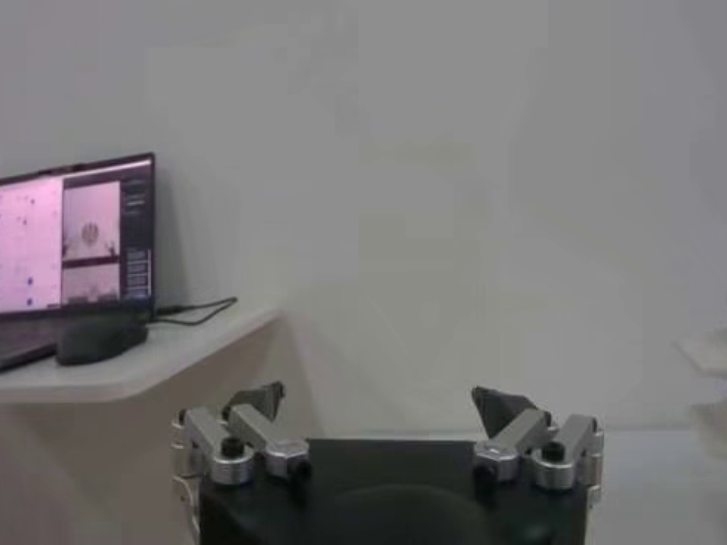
**Question:** What depth would a depth sensor at the camera report for pixel <473, 141>? Answer in cm. Format: JSON
**Answer:** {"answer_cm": 65.4}

**Question:** What depth would a depth sensor at the camera report for pixel <286, 136>? Answer in cm. Format: JSON
**Answer:** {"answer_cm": 71.9}

**Question:** What depth would a depth sensor at the camera report for pixel <262, 307>? Answer in cm. Format: JSON
**Answer:** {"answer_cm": 73.6}

**Question:** What depth would a depth sensor at the camera report for pixel <370, 370>? Answer in cm. Format: JSON
**Answer:** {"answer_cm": 71.7}

**Question:** What depth would a depth sensor at the camera report for pixel <30, 43>? Answer in cm. Format: JSON
**Answer:** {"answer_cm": 81.5}

**Question:** What depth would a depth sensor at the camera report for pixel <218, 316>? Answer in cm. Format: JSON
**Answer:** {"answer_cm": 68.1}

**Question:** Can you tell how far pixel <6, 314> is from the camera? Answer in cm. Format: JSON
**Answer:** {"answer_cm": 79.8}

